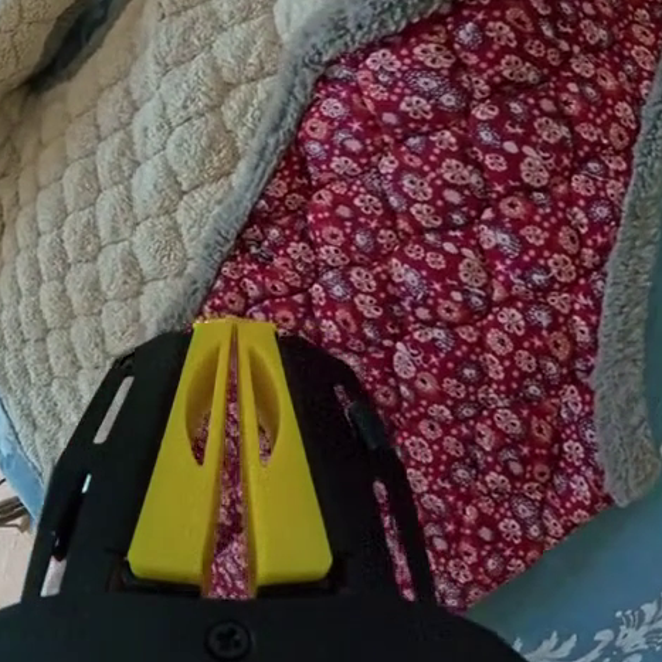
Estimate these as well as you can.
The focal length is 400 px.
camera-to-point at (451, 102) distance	6.3 inches
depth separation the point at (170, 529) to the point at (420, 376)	5.5 inches
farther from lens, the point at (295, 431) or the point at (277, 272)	the point at (277, 272)
